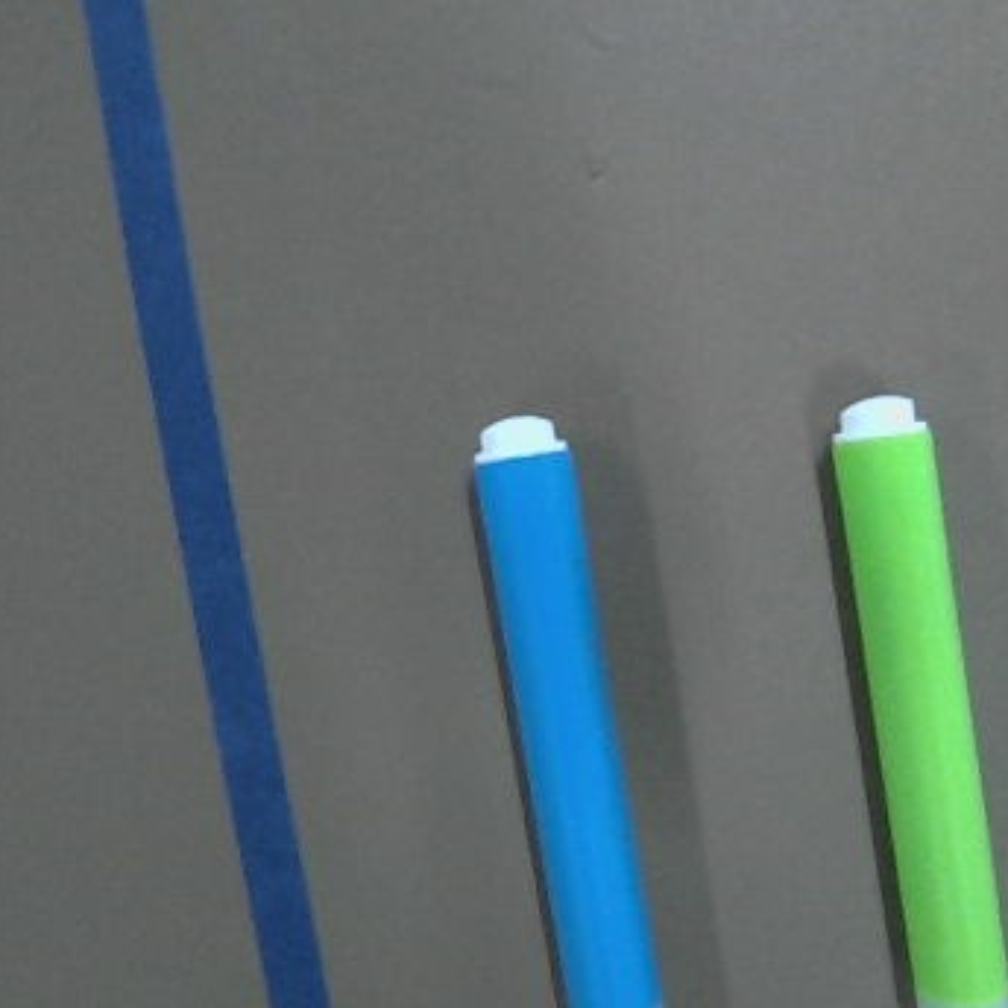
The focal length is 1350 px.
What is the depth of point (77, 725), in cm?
22.4
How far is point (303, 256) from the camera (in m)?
0.222
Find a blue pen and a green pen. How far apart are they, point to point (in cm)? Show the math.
Blue pen: pixel (584, 775), depth ≈ 21.1 cm
Green pen: pixel (927, 748), depth ≈ 21.2 cm
Difference across the image ≈ 5.4 cm
Depth difference = 21.2 − 21.1 = 0.1 cm
Distance = √(difference across the image² + depth difference²) = √(5.4² + 0.1²) = 5.4 cm
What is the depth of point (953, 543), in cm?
22.3
